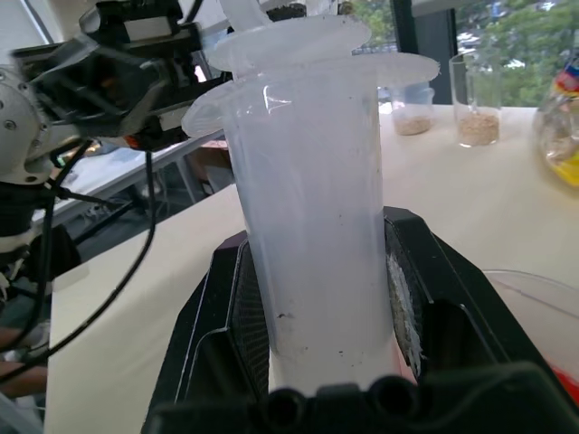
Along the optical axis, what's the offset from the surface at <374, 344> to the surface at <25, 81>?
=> Estimated 112 mm.
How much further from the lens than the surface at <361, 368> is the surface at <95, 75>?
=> The gap is 40 mm.
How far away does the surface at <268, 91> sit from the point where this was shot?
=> Depth: 70 mm.
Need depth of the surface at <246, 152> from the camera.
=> It's about 76 mm away.
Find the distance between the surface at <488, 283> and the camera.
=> Roughly 64 mm.
